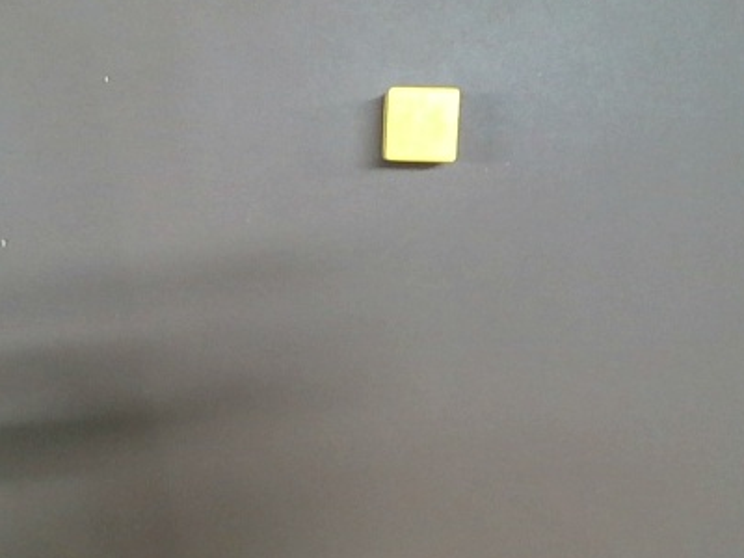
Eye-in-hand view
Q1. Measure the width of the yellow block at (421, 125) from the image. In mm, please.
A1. approx. 56 mm

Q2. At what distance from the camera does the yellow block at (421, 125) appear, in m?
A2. approx. 0.513 m

